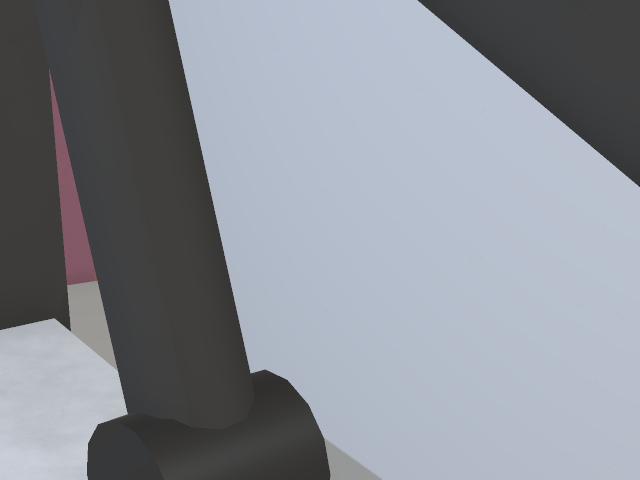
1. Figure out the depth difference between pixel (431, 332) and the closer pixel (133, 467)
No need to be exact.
283 millimetres
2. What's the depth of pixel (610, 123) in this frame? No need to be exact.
301 millimetres
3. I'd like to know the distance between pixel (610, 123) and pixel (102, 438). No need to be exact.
296 millimetres
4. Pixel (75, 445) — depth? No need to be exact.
830 millimetres
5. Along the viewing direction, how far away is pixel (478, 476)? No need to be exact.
790 millimetres
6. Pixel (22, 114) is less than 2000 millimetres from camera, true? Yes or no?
yes
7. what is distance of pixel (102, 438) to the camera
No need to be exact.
537 millimetres
